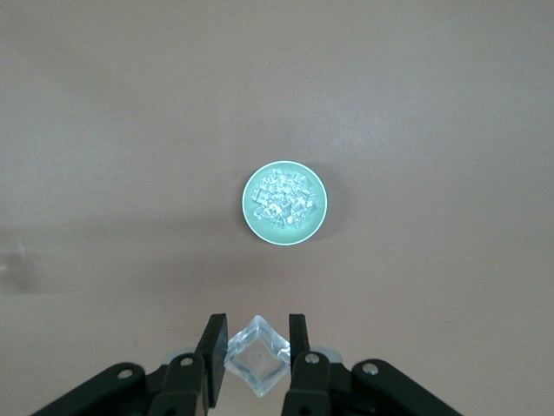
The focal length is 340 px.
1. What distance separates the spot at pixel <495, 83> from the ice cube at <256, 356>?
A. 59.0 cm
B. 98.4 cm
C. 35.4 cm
A
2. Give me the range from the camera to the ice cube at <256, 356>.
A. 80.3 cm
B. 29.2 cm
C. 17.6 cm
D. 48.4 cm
C
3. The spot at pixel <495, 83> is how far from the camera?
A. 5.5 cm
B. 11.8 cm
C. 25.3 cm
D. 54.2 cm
D
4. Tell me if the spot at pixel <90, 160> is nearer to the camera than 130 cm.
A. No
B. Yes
B
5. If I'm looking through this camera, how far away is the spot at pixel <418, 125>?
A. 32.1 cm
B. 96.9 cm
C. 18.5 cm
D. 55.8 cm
D
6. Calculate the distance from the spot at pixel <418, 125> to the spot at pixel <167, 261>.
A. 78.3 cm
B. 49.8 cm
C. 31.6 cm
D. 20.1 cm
B
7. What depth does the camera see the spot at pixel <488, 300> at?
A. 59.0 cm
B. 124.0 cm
A
